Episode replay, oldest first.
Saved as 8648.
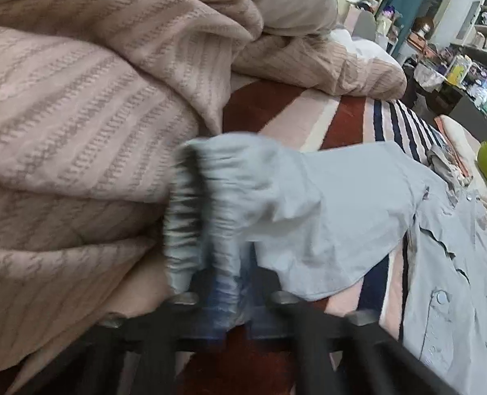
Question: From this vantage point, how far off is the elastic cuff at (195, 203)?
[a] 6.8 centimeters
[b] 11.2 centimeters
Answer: b

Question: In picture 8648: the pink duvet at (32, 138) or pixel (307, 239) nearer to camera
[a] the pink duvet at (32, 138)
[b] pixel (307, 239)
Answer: a

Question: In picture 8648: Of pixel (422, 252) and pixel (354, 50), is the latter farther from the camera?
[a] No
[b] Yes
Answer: b

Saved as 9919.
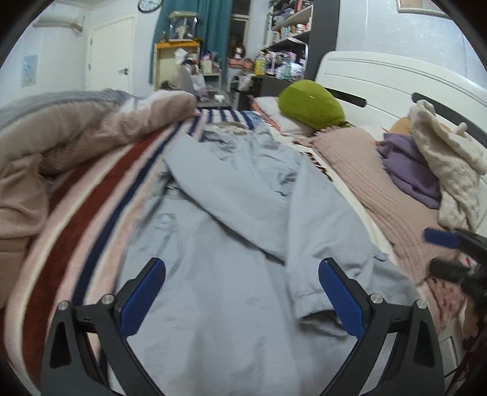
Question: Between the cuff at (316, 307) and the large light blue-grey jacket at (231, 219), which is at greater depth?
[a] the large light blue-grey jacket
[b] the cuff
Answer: a

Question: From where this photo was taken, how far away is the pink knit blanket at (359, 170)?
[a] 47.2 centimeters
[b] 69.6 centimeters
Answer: a

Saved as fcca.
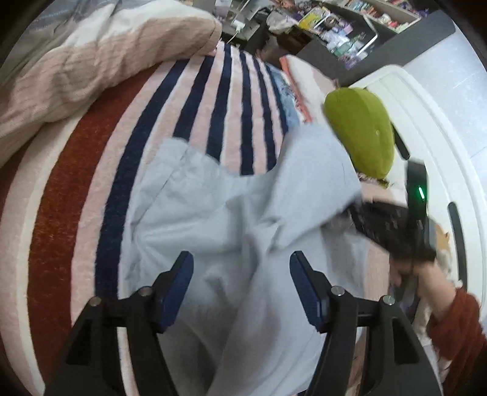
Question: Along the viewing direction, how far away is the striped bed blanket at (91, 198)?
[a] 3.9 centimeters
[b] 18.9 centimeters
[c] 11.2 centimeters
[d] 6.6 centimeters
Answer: b

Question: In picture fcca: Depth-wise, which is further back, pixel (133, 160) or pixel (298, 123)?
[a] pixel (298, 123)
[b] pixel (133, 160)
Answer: a

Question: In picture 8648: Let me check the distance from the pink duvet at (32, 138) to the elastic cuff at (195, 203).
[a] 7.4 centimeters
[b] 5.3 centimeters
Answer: a

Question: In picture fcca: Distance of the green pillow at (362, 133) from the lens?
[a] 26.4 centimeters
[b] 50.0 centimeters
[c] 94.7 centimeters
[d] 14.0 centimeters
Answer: b

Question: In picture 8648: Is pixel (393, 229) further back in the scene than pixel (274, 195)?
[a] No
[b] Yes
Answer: b

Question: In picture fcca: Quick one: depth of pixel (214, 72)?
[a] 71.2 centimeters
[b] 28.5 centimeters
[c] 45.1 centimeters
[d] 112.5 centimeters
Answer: c

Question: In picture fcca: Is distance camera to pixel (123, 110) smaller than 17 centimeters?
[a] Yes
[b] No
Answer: b

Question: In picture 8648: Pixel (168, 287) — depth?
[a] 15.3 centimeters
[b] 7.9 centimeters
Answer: a

